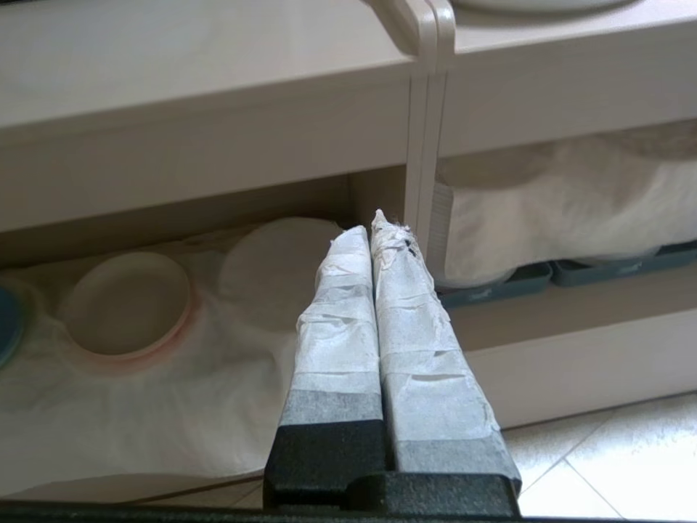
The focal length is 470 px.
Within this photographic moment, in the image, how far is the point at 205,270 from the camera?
30.17 inches

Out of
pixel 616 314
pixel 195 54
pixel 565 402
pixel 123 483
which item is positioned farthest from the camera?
pixel 565 402

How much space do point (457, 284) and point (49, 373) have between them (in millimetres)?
638

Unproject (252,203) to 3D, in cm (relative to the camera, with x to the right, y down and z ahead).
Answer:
(-17.6, -10.5, 84.4)

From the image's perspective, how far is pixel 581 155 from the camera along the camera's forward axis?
2.182 feet

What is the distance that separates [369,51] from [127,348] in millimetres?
558

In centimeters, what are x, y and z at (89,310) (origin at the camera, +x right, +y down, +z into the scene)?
(-41.0, 7.7, 71.9)

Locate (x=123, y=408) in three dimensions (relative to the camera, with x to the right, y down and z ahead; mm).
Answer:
(-332, 216, 671)

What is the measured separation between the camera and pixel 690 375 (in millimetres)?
1001

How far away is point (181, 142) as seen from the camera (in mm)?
368

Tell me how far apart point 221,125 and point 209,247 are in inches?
18.41

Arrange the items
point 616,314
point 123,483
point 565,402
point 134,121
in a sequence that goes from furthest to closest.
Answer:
1. point 565,402
2. point 123,483
3. point 616,314
4. point 134,121

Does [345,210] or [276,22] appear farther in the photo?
[345,210]

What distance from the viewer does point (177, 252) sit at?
0.794m

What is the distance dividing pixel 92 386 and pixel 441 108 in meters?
0.611

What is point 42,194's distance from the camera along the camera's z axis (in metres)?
0.378

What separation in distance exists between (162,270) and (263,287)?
173mm

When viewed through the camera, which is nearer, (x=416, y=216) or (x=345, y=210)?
(x=416, y=216)

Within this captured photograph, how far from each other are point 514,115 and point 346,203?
1.605ft

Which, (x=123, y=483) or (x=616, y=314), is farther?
(x=123, y=483)

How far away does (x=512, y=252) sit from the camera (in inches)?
28.00

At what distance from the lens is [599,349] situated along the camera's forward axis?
2.659 feet

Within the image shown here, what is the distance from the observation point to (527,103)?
1.348 ft
